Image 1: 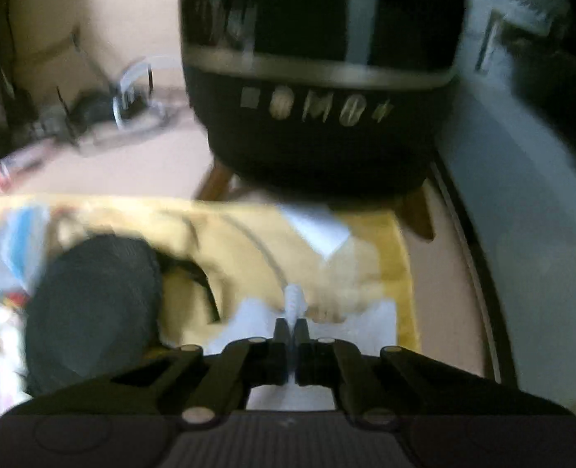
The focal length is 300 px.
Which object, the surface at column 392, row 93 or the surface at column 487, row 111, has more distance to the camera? the surface at column 487, row 111
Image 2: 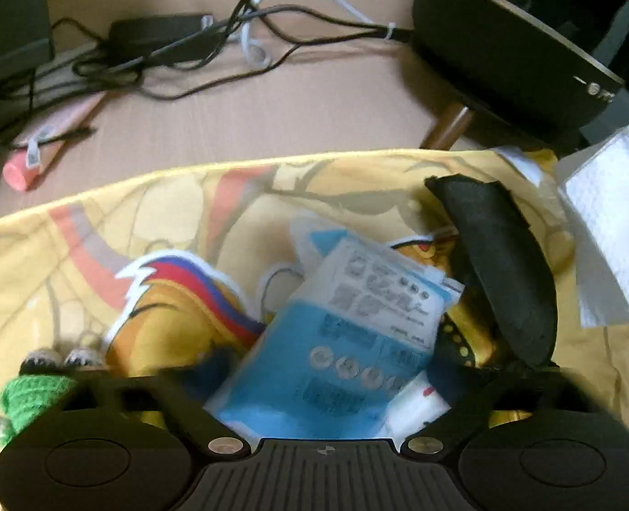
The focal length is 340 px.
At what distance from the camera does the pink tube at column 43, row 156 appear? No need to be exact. 0.19 m
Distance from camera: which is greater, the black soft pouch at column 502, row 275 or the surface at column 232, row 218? the surface at column 232, row 218
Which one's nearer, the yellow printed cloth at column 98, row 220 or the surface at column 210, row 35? the yellow printed cloth at column 98, row 220
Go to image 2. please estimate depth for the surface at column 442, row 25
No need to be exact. 0.21 m
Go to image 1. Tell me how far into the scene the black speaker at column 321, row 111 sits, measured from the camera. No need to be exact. 0.16 m
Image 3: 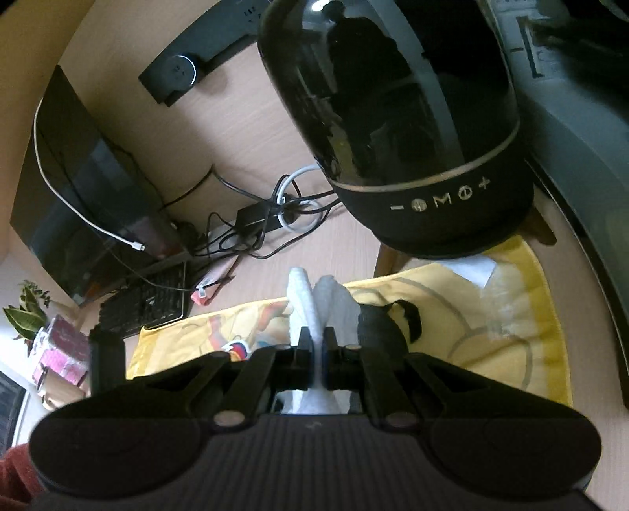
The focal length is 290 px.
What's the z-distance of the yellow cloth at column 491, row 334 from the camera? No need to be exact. 0.23 m
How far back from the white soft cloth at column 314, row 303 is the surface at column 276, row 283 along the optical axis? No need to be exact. 0.31 m
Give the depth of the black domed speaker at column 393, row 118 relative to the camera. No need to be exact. 0.18 m
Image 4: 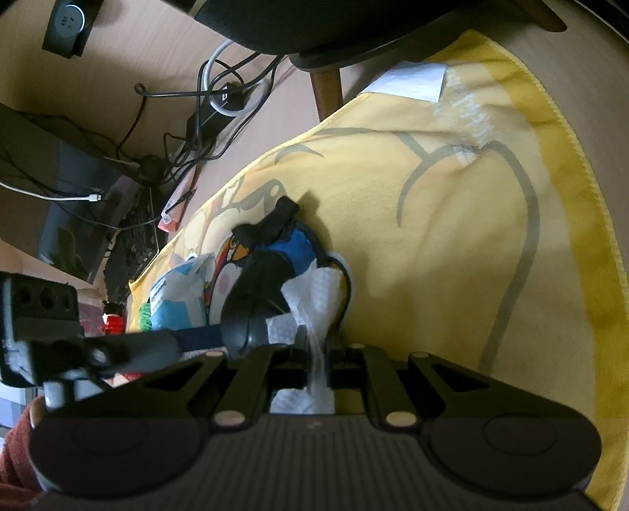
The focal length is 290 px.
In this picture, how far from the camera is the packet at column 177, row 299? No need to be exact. 0.27 m
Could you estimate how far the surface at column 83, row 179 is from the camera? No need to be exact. 0.35 m
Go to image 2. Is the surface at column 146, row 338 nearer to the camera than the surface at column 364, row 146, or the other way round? the surface at column 146, row 338
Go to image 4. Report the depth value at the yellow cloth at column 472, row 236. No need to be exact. 0.12 m
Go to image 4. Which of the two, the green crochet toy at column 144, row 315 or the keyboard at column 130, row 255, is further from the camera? the keyboard
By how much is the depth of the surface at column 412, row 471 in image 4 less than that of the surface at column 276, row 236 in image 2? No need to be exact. 0.16 m
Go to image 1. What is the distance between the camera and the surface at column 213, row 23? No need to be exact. 0.15 m
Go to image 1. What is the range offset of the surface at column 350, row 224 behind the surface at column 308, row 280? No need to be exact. 0.04 m
